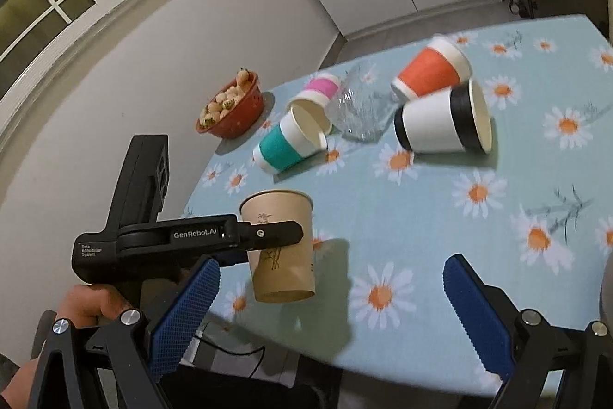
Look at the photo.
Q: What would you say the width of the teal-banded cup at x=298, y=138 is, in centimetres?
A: 6.1
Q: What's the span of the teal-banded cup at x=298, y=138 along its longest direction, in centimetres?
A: 10.4
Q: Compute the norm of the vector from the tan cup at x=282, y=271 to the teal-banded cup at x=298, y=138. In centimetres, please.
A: 20.5
